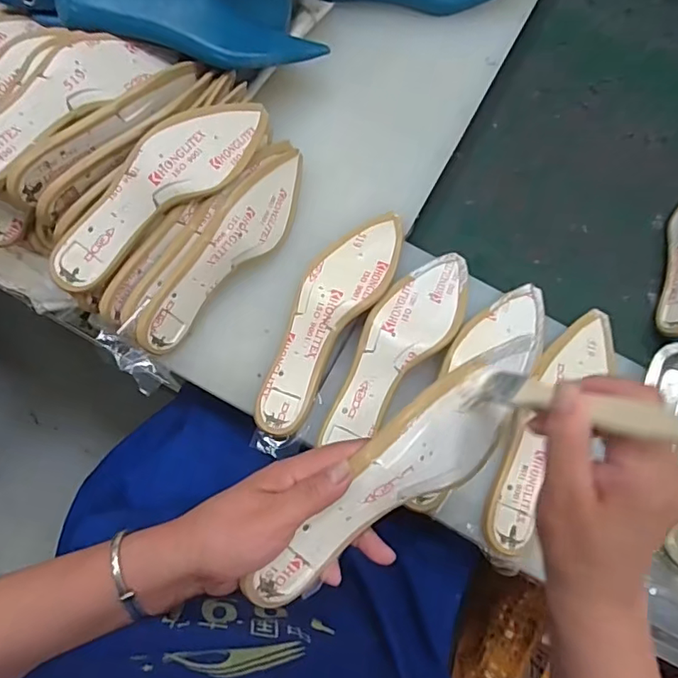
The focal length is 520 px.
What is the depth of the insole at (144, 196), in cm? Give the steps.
Edge pixels: (50, 272), (258, 104)
Real size ≈ 25.1 cm
Apparent size = √((258 - 50)² + (272 - 104)²) = 267 px
Distance = focal length · real size / apparent size = 520 · 25.1 / 267 = 48.9 cm
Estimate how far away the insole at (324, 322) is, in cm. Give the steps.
Edge pixels: (390, 214), (256, 427)
Real size ≈ 25.2 cm
Apparent size = √((390 - 256)² + (427 - 214)²) = 252 px
Distance = focal length · real size / apparent size = 520 · 25.2 / 252 = 52.0 cm
